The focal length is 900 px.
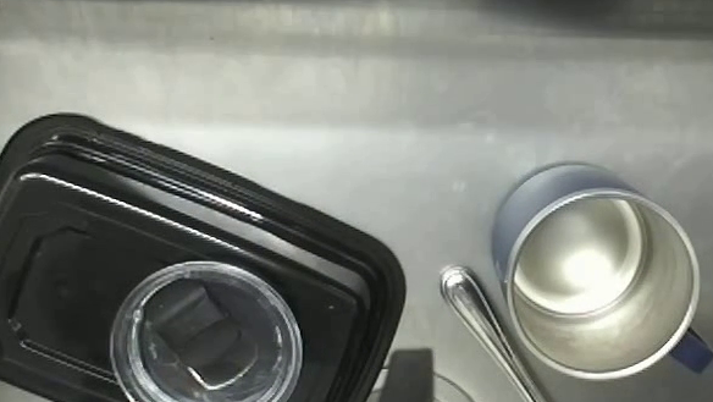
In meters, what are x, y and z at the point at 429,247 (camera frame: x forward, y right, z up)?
(0.493, 0.040, -0.025)

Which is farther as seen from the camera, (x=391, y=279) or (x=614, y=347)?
(x=391, y=279)

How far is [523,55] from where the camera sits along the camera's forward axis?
47.3 cm

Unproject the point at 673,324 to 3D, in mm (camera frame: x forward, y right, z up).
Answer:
(406, 150, -58)

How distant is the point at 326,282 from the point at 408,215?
6.7cm

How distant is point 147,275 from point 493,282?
0.586 feet

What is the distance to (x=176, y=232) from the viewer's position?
45.0cm

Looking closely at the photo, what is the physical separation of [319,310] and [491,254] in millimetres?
101

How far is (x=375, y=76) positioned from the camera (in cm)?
48.1

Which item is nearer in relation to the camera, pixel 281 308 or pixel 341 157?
pixel 281 308

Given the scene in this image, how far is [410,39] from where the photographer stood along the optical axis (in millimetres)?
476

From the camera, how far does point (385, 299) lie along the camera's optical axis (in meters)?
0.485

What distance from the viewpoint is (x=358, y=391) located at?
493mm

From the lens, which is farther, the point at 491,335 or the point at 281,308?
the point at 491,335

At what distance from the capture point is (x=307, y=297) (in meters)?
0.451

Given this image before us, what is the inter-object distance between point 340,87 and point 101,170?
0.403 ft

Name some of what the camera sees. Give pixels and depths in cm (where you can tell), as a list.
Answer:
- black container (42,284): 46.0 cm
- clear lid (205,350)
- mug (596,273): 47.8 cm

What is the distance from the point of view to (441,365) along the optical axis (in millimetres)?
502
